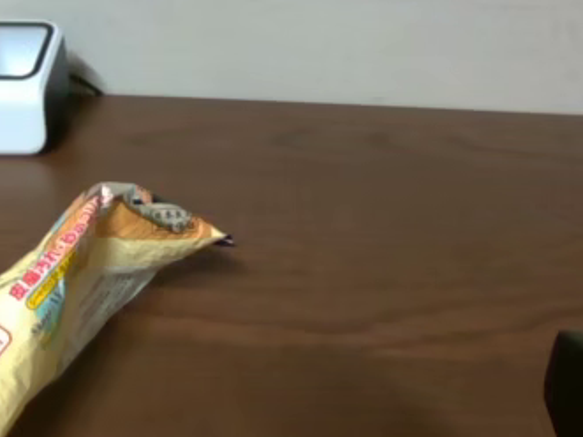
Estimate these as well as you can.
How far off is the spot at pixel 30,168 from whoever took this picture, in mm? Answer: 462 mm.
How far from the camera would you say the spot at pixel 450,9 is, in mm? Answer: 557 mm.
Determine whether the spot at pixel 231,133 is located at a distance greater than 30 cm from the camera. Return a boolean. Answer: True
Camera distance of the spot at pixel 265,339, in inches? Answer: 12.9 in.
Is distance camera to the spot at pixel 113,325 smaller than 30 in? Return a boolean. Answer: True
